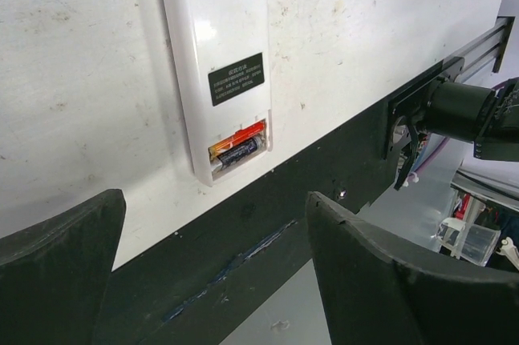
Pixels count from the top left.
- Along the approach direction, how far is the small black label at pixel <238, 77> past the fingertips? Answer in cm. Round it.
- Looks like 6 centimeters.
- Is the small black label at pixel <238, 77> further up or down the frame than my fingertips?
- The small black label at pixel <238, 77> is further up in the frame.
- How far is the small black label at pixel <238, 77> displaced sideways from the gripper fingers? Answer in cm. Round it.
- 1 centimeter right to line up with the small black label at pixel <238, 77>.
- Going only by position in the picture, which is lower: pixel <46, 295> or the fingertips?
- In the picture, pixel <46, 295> appears lower than the fingertips.
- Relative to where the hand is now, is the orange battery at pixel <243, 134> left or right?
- Looks like right.
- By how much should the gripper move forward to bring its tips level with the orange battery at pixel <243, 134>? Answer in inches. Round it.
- I'd say 2 inches.
